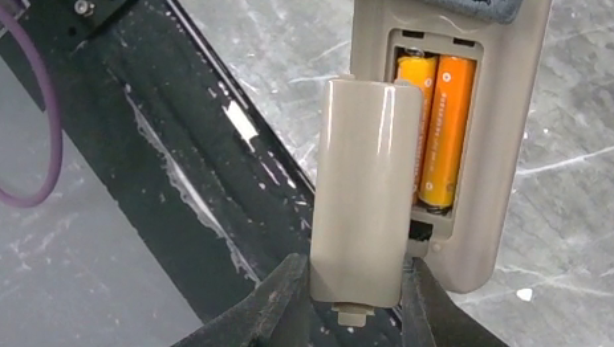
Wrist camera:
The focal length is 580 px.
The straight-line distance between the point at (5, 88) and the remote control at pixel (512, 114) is 43.0 centimetres.
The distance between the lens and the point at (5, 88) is 46.5 centimetres.
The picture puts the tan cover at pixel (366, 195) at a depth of 13.9 centimetres.
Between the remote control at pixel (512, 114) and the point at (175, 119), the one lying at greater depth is the point at (175, 119).
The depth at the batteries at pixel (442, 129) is 14.5 centimetres.
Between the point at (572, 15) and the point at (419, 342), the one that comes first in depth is the point at (419, 342).
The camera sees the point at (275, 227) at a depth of 41.1 centimetres.
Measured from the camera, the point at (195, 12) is 42.6 centimetres away.
